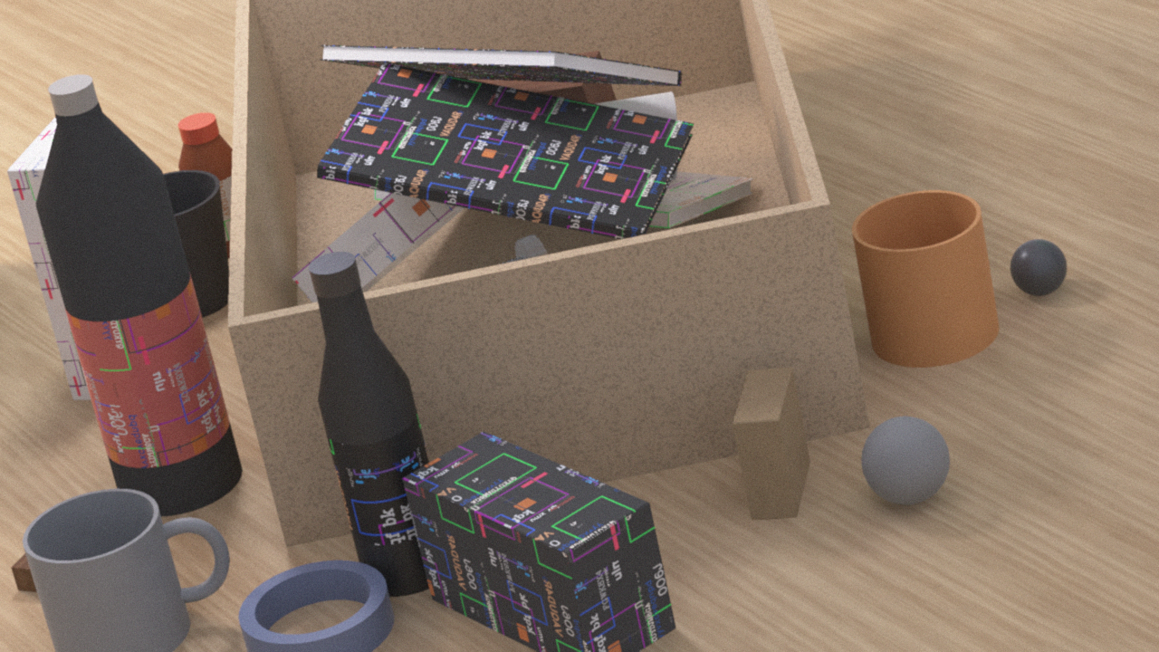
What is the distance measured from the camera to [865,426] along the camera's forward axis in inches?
98.91

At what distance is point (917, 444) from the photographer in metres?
2.385

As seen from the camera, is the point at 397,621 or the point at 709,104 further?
the point at 709,104

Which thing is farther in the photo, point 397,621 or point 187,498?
point 187,498

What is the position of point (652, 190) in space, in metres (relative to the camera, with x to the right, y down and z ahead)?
(0.051, -0.095, 2.630)

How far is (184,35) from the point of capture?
3.367 meters

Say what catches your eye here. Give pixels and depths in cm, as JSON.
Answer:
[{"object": "book", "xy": [508, 152], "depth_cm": 265.9}, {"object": "bottle", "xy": [133, 309], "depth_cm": 251.7}]

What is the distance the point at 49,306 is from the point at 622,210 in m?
0.442

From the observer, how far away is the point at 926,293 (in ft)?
8.347

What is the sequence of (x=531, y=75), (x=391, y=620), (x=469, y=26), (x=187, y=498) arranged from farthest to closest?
(x=469, y=26), (x=531, y=75), (x=187, y=498), (x=391, y=620)

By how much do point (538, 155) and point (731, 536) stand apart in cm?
37.0

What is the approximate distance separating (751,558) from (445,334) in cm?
25.1

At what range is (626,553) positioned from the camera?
2295 mm

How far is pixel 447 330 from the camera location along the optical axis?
8.063ft

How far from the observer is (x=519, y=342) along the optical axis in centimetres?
246.5

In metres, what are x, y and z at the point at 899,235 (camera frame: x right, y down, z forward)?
(0.223, -0.063, 2.617)

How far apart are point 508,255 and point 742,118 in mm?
255

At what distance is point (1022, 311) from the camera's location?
261.5cm
